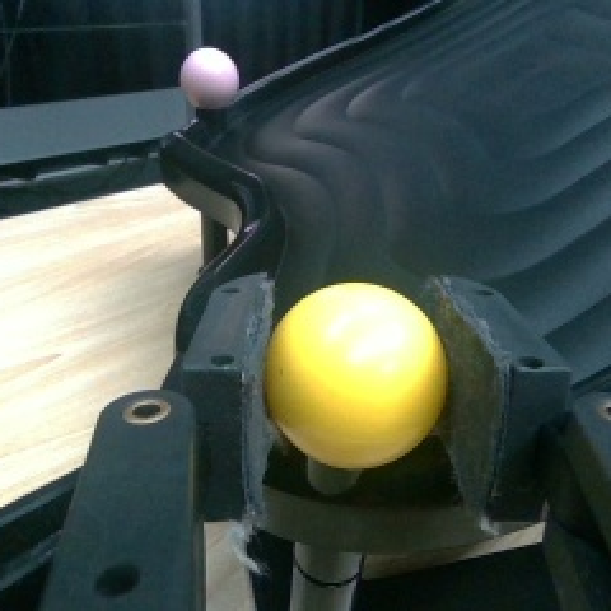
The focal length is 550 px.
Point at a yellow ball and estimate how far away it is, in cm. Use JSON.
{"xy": [355, 388], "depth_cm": 8.3}
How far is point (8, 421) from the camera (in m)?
0.256
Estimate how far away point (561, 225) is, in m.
0.160
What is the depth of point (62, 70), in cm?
176.2
